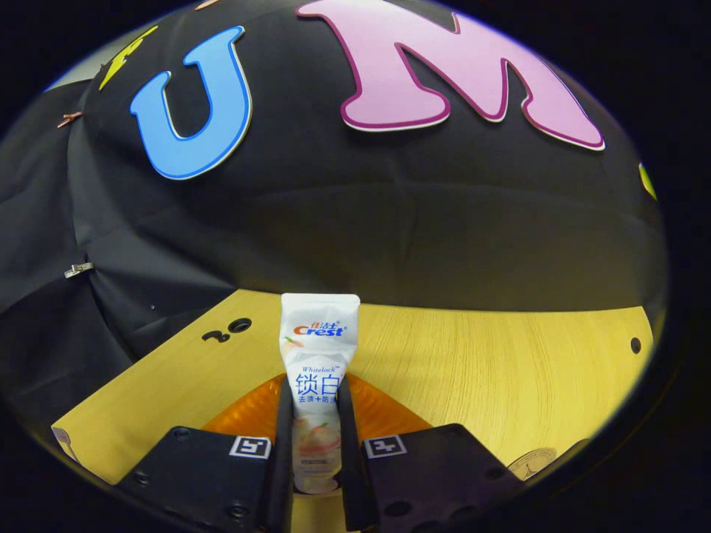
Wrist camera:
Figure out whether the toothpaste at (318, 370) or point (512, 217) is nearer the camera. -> the toothpaste at (318, 370)
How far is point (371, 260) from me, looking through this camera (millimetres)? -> 380 millimetres
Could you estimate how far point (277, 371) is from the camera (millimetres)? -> 291 millimetres
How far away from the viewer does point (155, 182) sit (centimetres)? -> 35.6 centimetres
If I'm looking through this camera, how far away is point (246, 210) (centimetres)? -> 36.2 centimetres
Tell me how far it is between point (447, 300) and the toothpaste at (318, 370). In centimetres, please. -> 32.9 centimetres
